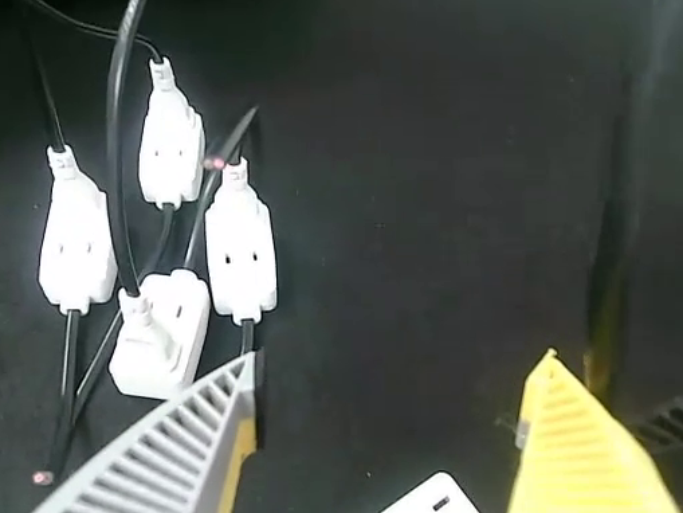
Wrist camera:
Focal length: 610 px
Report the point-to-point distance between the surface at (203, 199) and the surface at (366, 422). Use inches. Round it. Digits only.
5
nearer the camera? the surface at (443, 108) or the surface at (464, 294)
surface at (464, 294)
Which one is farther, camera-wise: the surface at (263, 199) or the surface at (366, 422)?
surface at (263, 199)
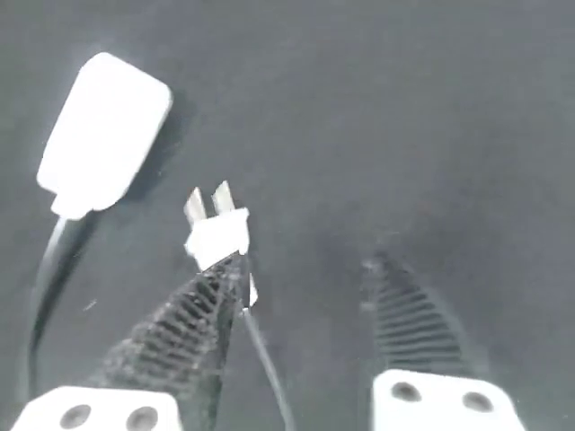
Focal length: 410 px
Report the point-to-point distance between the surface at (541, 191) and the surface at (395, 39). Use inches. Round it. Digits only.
4
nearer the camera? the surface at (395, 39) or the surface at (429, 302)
surface at (429, 302)
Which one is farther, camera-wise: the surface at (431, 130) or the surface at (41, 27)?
surface at (431, 130)
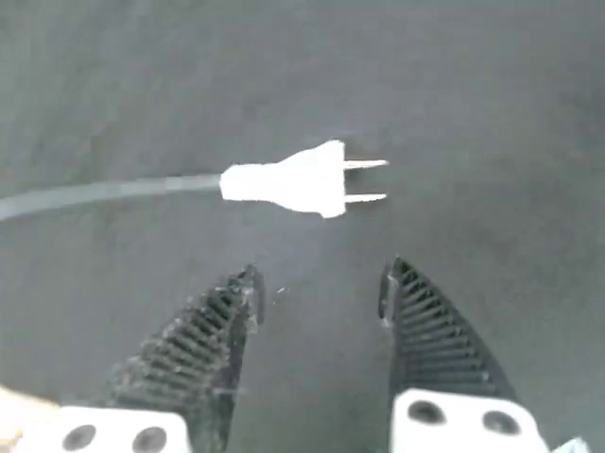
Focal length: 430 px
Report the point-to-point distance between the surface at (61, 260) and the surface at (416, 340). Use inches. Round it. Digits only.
5
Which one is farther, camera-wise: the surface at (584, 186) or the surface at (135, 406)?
surface at (584, 186)
